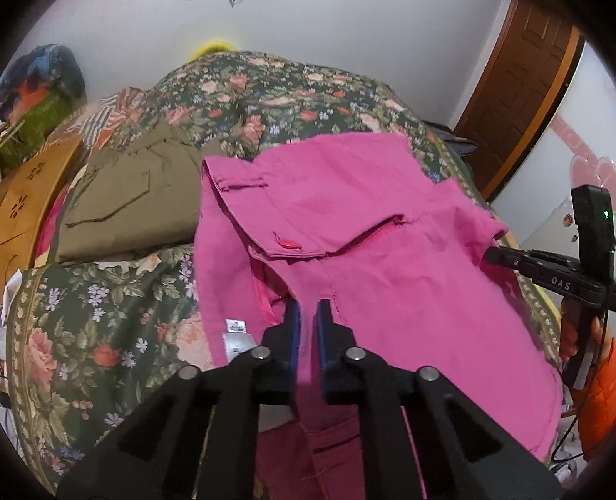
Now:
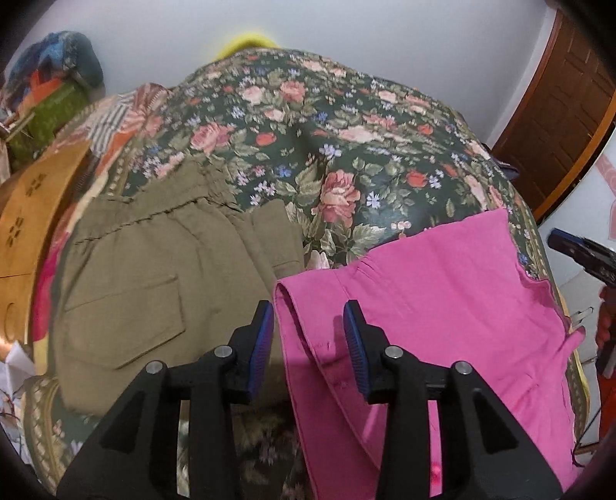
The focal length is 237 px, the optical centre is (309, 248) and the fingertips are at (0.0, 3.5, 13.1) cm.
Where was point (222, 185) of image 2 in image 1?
[181, 134]
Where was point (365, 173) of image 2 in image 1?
[269, 115]
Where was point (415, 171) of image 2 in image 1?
[308, 110]
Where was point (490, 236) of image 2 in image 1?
[379, 146]
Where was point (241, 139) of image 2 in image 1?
[198, 114]
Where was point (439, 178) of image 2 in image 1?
[328, 113]
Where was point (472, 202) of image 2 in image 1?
[361, 127]
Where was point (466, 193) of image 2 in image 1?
[355, 122]
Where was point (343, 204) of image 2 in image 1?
[251, 131]
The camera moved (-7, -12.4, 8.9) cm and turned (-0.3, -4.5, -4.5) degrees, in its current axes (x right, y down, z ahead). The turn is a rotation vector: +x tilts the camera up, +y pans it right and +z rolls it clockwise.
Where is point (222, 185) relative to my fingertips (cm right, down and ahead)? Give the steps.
Match in image 1: (181, 134)
Lens distortion: too large to triangulate
Estimated depth ≈ 20.5 cm
Right of the camera ≈ -8.1 cm
Down from the camera ≈ -5.8 cm
From the fingertips = (right, down, depth) - fingertips = (-8.1, -5.8, 20.5) - (0.0, 3.5, 13.1) = (-8.1, -9.3, 7.4) cm
Would the fingertips close on that exact spot? no
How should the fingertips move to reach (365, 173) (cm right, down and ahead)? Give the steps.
Match in image 1: (269, 115)
Lens distortion: too large to triangulate
Estimated depth ≈ 20.9 cm
Right of the camera ≈ 5.3 cm
Down from the camera ≈ -6.9 cm
From the fingertips = (right, down, depth) - fingertips = (5.3, -6.9, 20.9) - (0.0, 3.5, 13.1) = (5.3, -10.4, 7.8) cm
Would the fingertips close on that exact spot? no
